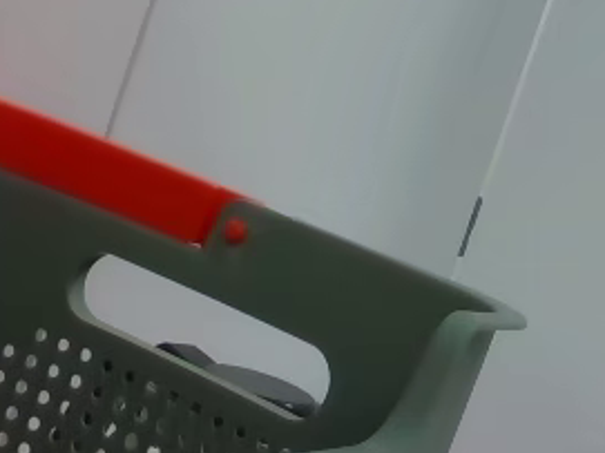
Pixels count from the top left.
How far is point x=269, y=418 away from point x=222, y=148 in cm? ~23.4 centimetres
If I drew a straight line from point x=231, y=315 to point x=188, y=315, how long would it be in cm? I'd say 4.5 centimetres.
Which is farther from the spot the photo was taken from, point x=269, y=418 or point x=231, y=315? That would be point x=231, y=315.
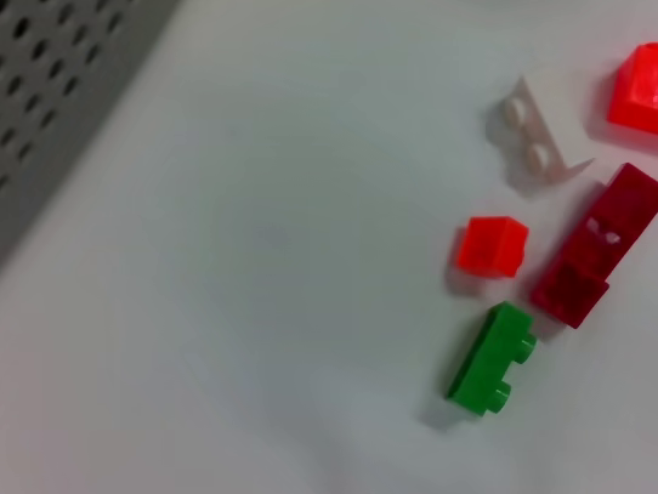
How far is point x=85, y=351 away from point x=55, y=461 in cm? ~3.2 centimetres
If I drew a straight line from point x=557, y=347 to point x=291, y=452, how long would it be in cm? I'd say 8.3 centimetres.
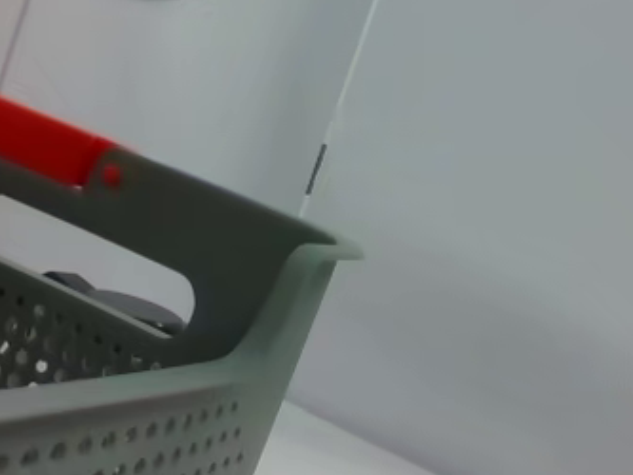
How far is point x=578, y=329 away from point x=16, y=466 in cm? ~63.7 centimetres
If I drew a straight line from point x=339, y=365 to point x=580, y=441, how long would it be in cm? I'd say 18.9 centimetres.
